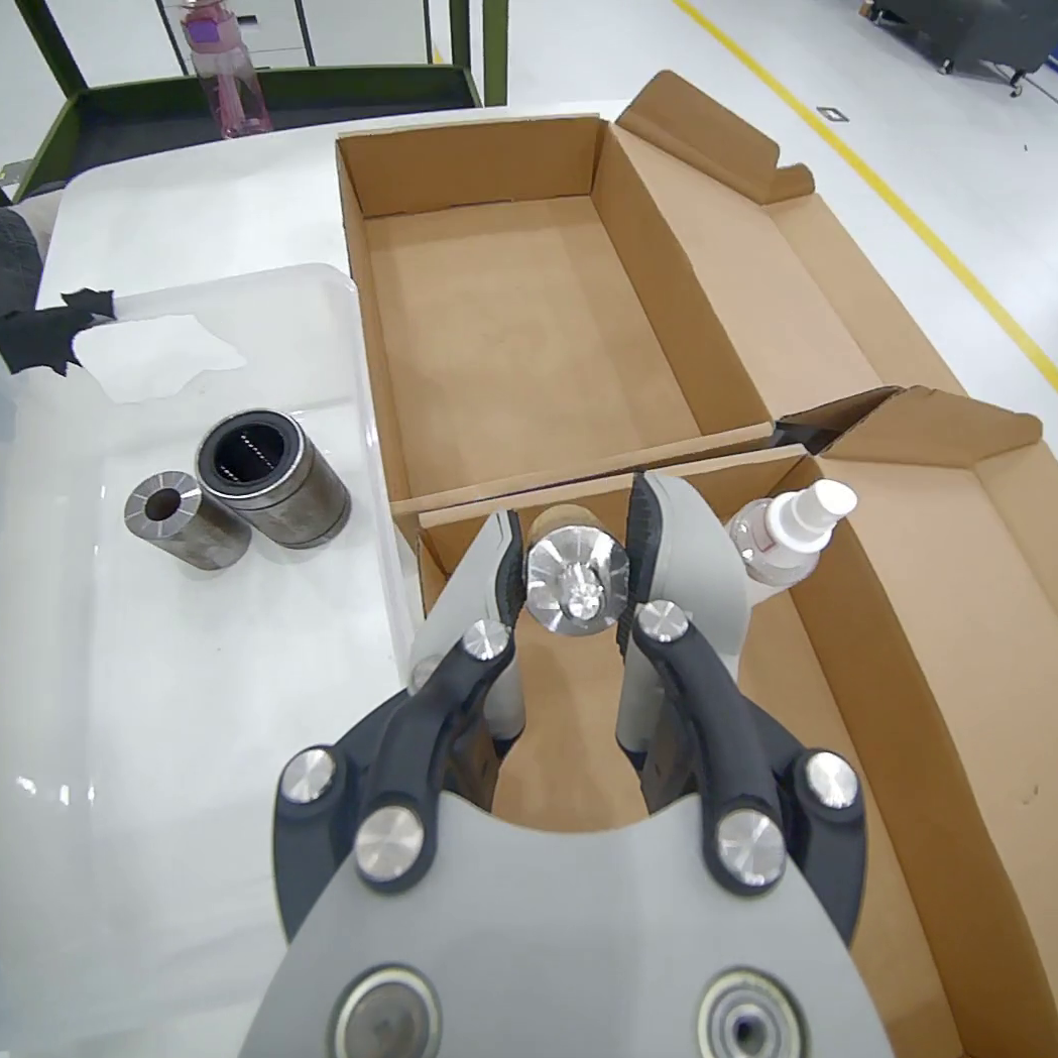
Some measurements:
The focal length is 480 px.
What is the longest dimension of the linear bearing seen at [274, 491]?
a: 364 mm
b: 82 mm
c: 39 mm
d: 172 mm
b

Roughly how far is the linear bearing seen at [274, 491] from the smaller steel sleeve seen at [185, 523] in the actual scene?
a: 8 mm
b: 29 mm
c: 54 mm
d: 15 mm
c

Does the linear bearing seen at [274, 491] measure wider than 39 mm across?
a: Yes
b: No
a

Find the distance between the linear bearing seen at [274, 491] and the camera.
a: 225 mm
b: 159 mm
a

